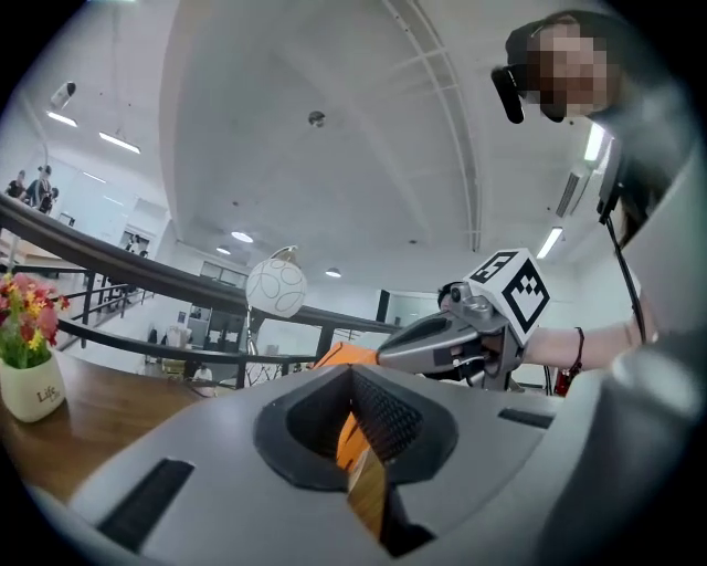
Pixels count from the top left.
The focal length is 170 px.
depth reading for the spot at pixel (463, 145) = 5.4 ft
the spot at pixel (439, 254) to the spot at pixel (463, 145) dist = 10.4 ft
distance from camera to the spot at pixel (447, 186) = 8.2 ft
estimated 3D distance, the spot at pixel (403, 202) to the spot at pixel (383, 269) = 8.8 ft
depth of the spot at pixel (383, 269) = 18.1 ft
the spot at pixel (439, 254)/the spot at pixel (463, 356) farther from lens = The spot at pixel (439, 254)
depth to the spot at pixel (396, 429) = 0.2 ft
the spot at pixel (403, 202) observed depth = 10.2 ft
